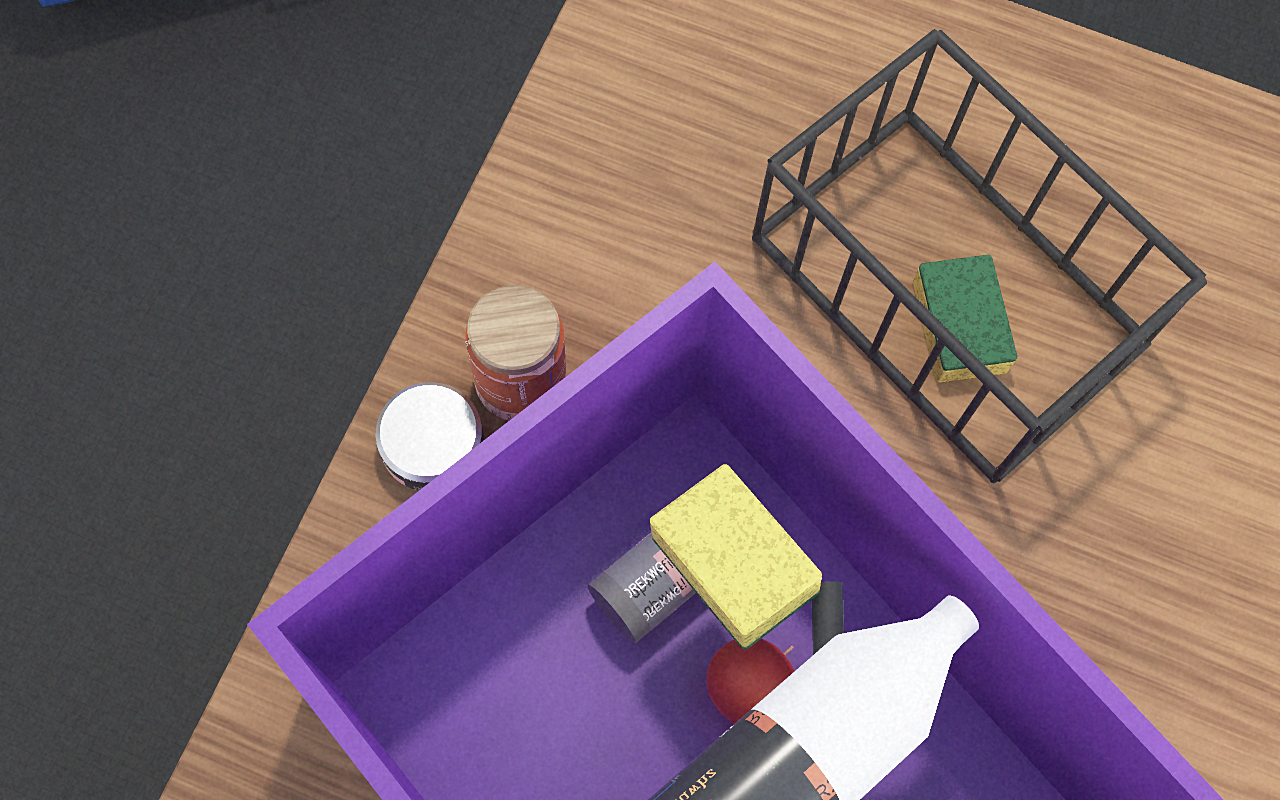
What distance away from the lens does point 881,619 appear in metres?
1.20

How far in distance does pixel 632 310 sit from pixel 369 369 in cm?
100.7

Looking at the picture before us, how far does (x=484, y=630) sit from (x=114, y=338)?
1252 millimetres

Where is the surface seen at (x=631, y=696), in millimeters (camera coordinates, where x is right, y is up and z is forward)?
(-7, -230, 1173)

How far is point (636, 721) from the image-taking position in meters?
1.17

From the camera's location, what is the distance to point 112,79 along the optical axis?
2.37 metres

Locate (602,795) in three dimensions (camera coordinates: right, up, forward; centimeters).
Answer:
(-2.8, -30.0, 114.7)

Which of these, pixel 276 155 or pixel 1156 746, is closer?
pixel 1156 746

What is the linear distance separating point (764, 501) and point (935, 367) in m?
0.19

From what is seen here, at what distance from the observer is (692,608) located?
119.8 cm

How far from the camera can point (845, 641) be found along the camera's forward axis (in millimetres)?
984

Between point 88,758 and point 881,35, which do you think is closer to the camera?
point 881,35

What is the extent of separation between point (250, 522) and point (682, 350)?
117.8 centimetres

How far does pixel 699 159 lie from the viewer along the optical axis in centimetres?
133.9

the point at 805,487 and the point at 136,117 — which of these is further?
the point at 136,117

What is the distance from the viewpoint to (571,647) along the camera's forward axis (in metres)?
1.19

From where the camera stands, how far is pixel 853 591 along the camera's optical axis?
1.21m
